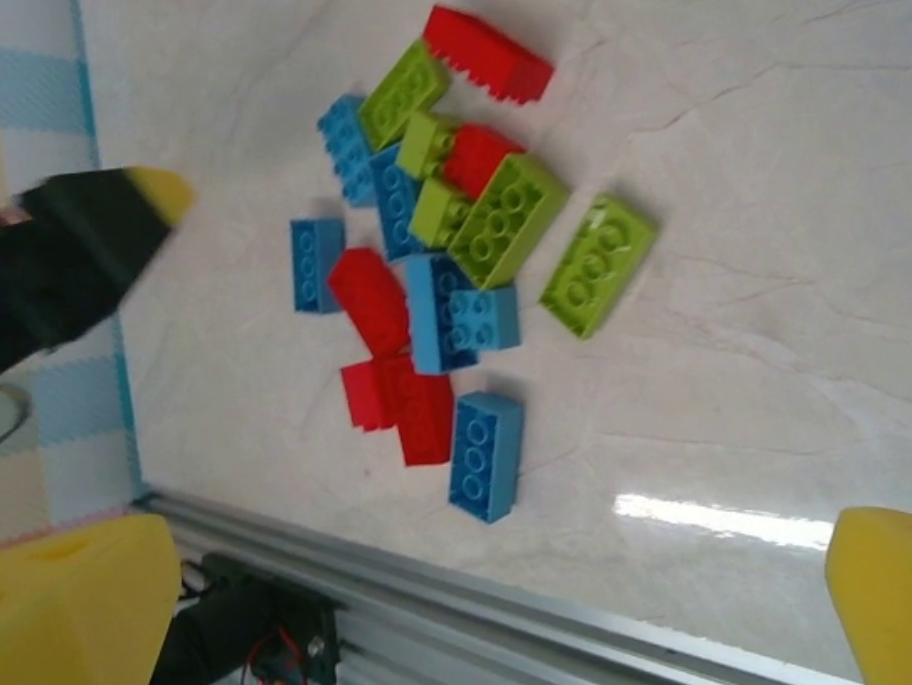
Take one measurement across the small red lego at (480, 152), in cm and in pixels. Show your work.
True span ≈ 3.5 cm
Opposite edges: (454, 184), (497, 132)
Apparent span = √((497 - 454)² + (184 - 132)²) = 67 px
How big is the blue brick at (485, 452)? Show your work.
True span ≈ 6.8 cm
Opposite edges: (480, 518), (491, 394)
Apparent span = √((491 - 480)² + (518 - 394)²) = 124 px
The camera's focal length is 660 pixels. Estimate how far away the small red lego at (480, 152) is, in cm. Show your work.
Distance from the camera = focal length × true span / apparent span = 660 × 3.5 / 67 = 34.5 cm
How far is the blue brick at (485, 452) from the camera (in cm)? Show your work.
Distance from the camera = focal length × true span / apparent span = 660 × 6.8 / 124 = 36.2 cm
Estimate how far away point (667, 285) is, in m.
0.297
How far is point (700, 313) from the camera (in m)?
0.288
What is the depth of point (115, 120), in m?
0.681
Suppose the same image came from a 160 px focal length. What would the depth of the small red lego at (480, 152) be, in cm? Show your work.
Distance from the camera = focal length × true span / apparent span = 160 × 3.5 / 67 = 8.4 cm
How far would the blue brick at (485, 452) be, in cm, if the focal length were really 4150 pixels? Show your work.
Distance from the camera = focal length × true span / apparent span = 4150 × 6.8 / 124 = 227.6 cm
